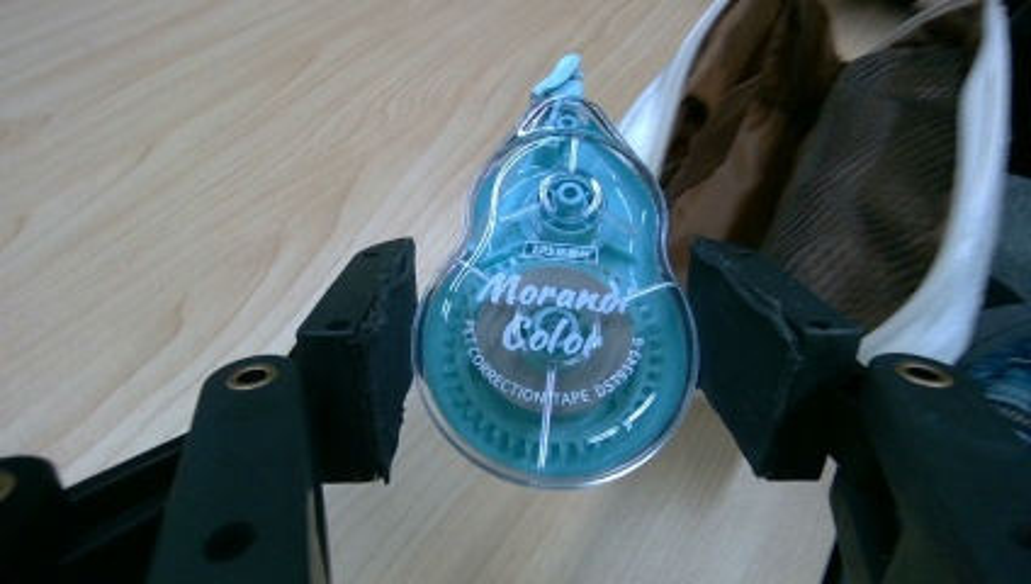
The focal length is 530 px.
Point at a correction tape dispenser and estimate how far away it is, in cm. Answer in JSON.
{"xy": [555, 354], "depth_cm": 8.5}
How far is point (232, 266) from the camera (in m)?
0.235
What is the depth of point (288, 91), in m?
0.309
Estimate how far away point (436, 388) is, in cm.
8.8
